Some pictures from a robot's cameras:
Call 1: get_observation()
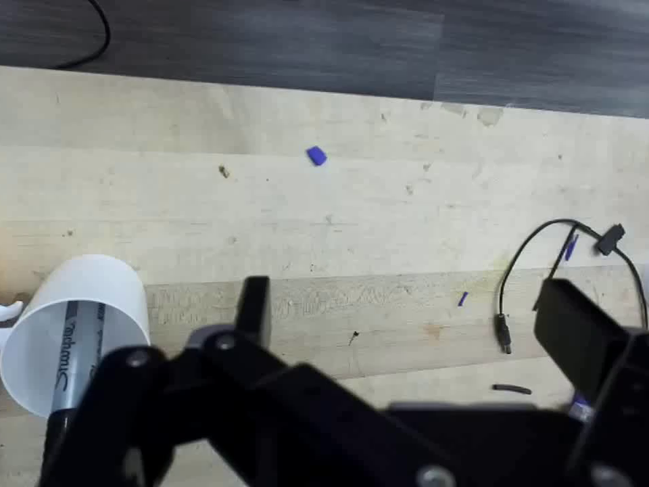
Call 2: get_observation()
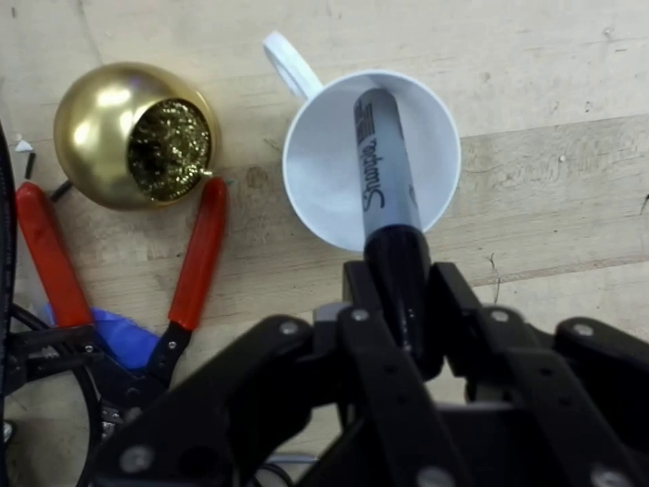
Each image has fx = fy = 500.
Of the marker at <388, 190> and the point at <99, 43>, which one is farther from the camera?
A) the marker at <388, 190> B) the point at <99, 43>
B

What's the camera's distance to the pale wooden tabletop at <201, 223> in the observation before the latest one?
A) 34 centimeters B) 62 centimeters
A

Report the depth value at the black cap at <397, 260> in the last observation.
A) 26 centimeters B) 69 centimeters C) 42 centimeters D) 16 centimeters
D

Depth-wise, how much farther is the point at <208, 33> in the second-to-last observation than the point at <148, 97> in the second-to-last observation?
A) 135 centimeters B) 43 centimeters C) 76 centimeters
C

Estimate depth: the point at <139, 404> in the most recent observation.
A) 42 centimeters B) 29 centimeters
B

